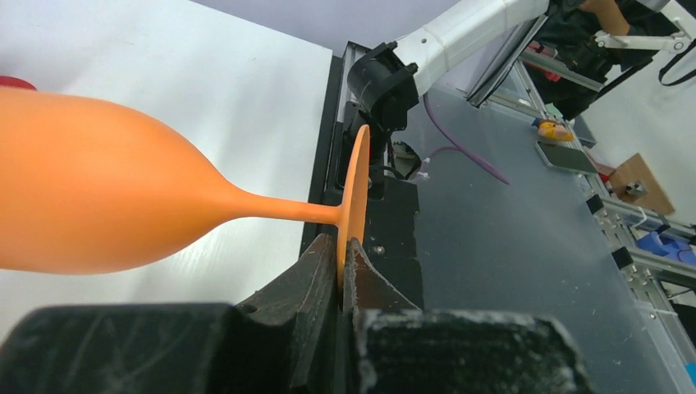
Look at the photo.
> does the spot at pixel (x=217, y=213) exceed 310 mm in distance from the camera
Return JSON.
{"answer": false}
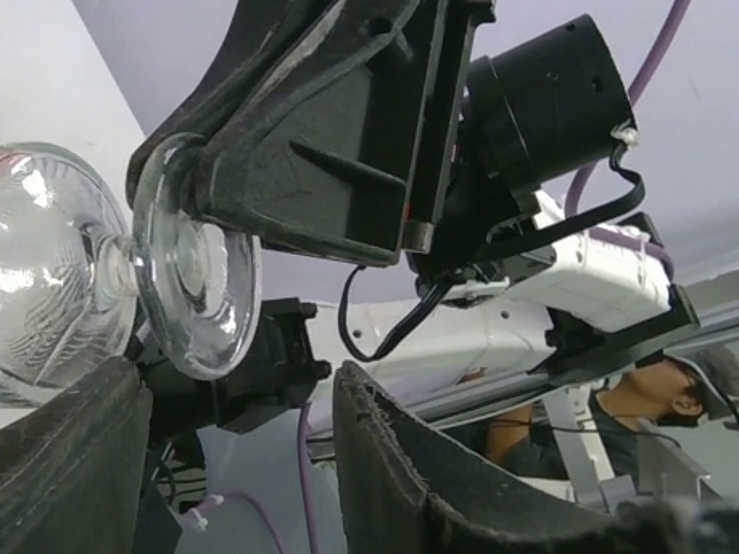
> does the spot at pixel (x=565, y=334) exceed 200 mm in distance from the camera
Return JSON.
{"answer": true}
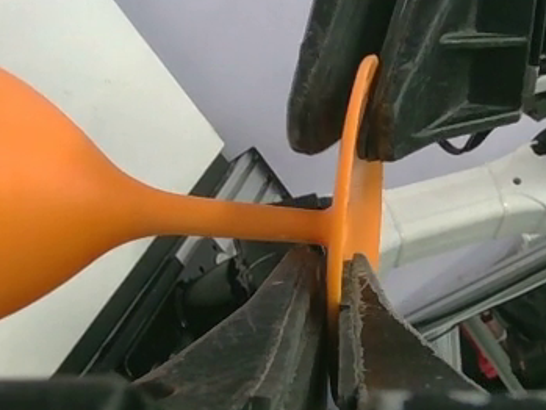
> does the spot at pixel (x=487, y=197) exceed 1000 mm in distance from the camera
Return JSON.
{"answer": false}
